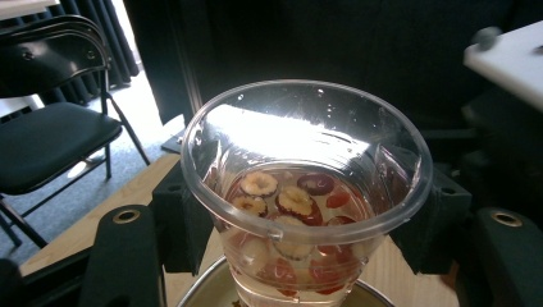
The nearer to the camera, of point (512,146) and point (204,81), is point (512,146).
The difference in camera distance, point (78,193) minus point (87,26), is 0.509 meters.
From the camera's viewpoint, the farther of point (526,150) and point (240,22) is point (240,22).
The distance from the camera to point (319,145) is 0.138 meters.
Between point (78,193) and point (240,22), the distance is 1.041 meters.
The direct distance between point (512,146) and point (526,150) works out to 0.006 meters.
